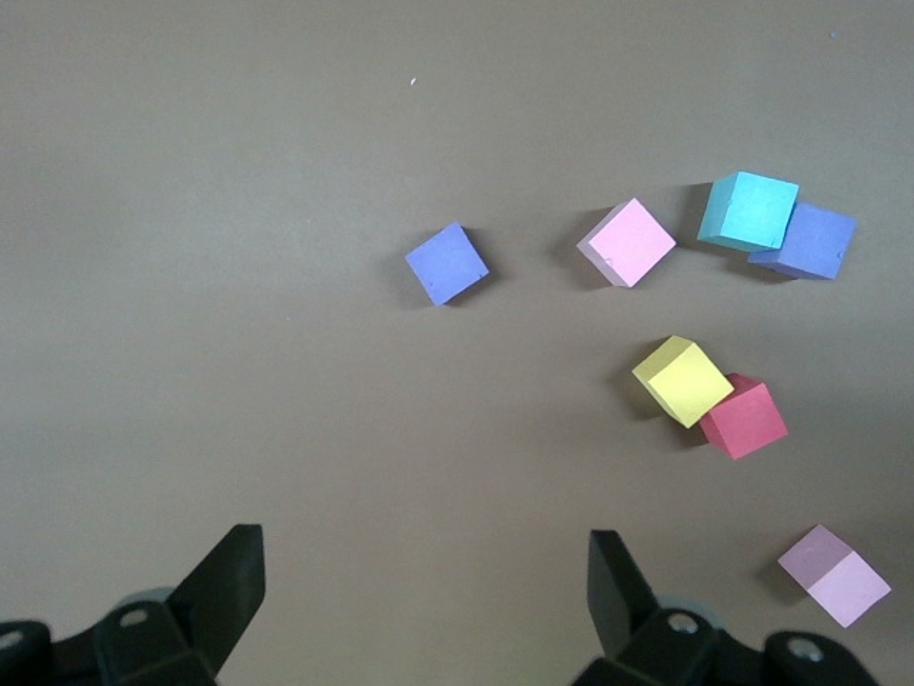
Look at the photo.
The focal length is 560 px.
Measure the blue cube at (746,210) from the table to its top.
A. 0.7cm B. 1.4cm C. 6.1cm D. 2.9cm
C.
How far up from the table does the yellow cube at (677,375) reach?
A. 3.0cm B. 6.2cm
B.
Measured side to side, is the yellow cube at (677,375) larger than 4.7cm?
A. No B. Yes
B.
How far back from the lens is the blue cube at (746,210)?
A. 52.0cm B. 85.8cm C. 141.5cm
A.
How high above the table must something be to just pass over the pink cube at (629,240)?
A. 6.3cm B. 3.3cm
A.
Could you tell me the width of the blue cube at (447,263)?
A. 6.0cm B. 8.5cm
A.
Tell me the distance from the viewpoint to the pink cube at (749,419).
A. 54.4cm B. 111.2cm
A.
